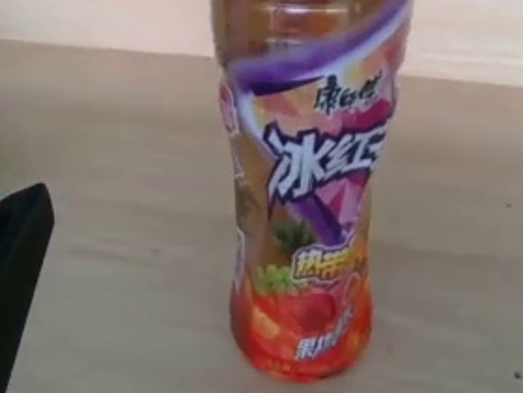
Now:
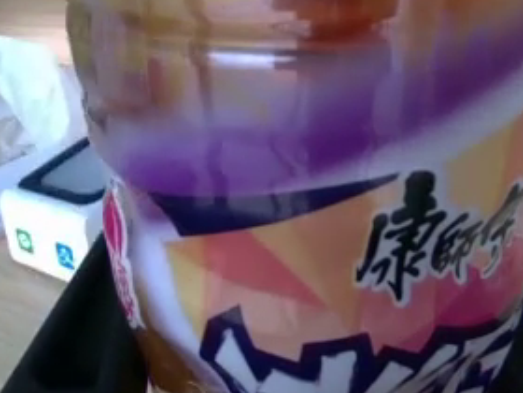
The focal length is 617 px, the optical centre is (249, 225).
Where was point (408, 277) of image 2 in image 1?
moved
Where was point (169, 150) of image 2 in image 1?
moved
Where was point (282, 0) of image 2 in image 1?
moved
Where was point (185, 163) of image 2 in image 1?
moved
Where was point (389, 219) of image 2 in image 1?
moved
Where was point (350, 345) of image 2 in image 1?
moved
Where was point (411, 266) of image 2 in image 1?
moved
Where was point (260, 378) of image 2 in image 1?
moved
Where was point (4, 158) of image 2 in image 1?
out of view
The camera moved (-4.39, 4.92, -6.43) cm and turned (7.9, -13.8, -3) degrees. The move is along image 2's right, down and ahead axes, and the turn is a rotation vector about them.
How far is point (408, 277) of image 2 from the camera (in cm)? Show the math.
Same point in image 1: it moved, so can't triangulate
Estimated depth ~ 6.9 cm
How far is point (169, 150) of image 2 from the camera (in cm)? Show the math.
Same point in image 1: it moved, so can't triangulate
Estimated depth ~ 6.6 cm
